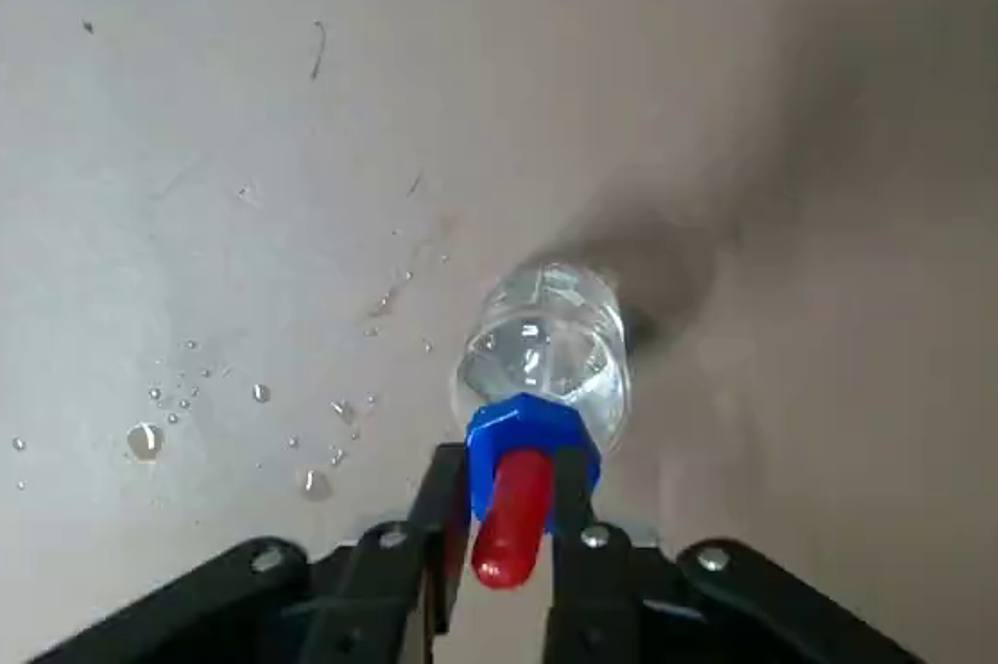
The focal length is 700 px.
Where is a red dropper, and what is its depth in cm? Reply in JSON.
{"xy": [504, 555], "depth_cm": 13.8}
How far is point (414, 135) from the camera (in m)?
0.257
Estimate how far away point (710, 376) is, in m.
0.276
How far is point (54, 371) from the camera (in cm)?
28.6
